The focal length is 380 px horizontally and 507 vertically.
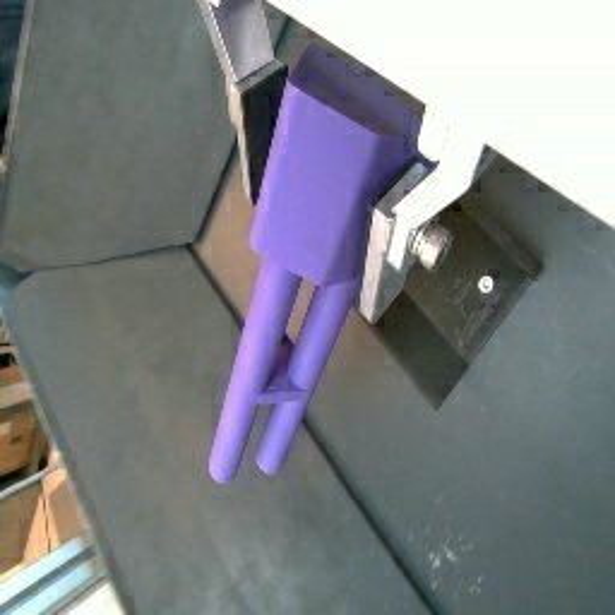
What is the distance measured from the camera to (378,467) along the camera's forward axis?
35.5 cm

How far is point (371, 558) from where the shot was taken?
0.343 metres

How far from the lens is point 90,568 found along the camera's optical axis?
38.3 centimetres

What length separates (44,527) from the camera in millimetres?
2149

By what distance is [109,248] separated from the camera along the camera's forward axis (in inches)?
17.86

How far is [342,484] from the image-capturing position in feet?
1.210

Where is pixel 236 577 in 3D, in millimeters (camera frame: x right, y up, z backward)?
(-58, -185, -339)

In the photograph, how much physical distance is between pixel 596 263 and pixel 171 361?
1.266ft

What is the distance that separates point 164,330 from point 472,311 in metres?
0.320

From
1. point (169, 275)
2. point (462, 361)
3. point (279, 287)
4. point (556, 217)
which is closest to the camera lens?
point (279, 287)

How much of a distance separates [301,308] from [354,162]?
27.9 centimetres

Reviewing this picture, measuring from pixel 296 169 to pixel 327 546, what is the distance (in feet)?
1.005

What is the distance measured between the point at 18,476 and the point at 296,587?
2500 millimetres

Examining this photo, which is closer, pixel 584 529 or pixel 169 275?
pixel 584 529

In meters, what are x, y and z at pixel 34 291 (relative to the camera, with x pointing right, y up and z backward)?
(-0.320, 0.014, -0.448)

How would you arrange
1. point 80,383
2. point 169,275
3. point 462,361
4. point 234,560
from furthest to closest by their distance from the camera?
point 169,275, point 80,383, point 234,560, point 462,361

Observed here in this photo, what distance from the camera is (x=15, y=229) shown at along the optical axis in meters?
0.437

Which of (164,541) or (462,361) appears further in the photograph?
(164,541)

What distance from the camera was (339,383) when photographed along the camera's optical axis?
0.370m

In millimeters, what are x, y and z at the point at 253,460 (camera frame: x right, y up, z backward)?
(-47, -115, -374)

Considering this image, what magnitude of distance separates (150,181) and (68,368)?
18.1cm

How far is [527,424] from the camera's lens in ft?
0.932
